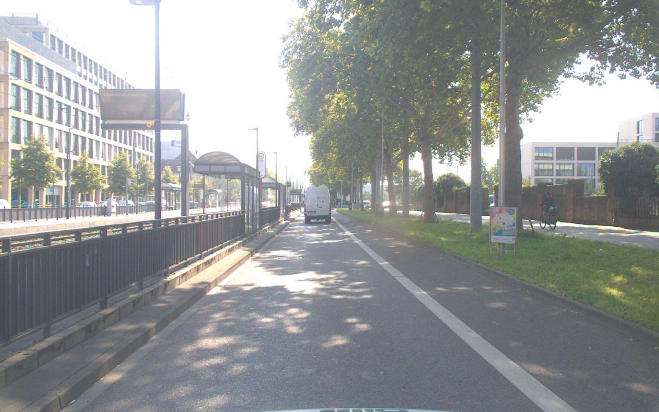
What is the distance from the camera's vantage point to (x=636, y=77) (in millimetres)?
22053

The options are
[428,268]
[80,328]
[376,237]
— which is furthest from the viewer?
[376,237]

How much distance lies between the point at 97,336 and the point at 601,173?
1158 inches

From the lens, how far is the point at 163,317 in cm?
702

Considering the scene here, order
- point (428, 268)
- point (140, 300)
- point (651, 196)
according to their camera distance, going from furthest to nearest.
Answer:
point (651, 196) > point (428, 268) > point (140, 300)

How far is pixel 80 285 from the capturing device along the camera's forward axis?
591 centimetres

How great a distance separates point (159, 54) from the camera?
9.65 m

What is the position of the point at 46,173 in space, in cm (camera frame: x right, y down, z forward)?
(-2971, -282, 5704)

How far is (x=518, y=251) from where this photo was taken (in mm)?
14797

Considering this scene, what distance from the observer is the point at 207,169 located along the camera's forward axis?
792 inches

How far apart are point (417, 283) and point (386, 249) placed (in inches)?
294

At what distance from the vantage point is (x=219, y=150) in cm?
2006

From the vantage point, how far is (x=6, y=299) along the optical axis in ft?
14.7

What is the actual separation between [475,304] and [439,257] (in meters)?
6.61

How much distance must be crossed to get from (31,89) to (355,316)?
2925 inches

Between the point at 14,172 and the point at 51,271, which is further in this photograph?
the point at 14,172

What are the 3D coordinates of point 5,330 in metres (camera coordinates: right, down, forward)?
(-2.66, 0.98, 4.47)

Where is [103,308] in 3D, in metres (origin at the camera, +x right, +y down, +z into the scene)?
(-2.74, 1.19, 6.55)

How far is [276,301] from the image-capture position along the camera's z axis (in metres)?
8.84

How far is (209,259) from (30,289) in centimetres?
766

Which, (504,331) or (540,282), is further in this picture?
(540,282)

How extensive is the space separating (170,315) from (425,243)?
12291mm

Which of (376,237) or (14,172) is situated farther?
(14,172)
